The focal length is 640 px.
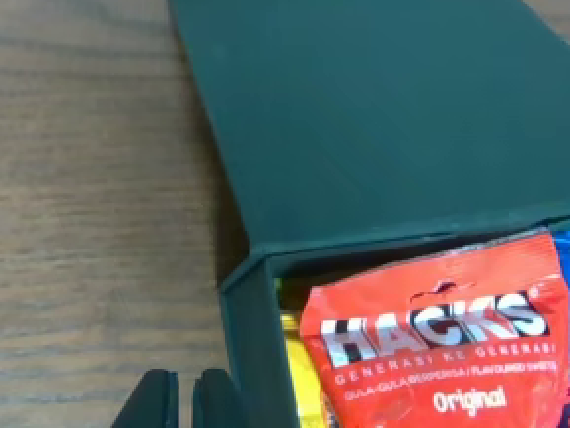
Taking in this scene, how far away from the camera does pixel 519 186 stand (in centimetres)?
28.0

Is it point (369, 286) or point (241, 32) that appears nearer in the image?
point (369, 286)

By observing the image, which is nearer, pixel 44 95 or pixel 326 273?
pixel 326 273

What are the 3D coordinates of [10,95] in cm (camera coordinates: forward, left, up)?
(30.8, 14.0, 6.0)

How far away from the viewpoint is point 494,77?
331 millimetres

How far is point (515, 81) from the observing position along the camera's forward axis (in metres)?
0.331

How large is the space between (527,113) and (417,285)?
11.1cm

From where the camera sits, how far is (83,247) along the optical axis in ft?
0.979

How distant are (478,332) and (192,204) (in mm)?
141

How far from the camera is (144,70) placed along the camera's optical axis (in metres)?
0.331

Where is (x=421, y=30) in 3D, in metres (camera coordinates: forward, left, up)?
(0.354, -0.071, 0.099)

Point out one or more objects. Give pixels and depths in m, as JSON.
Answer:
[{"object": "yellow packet", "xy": [306, 413], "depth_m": 0.242}]

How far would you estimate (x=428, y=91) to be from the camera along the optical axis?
12.44 inches

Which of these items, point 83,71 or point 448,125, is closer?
point 448,125

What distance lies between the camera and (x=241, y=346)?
285mm

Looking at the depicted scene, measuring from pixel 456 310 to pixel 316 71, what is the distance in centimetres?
12.7

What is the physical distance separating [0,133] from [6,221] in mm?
46

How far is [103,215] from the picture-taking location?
1.001 ft
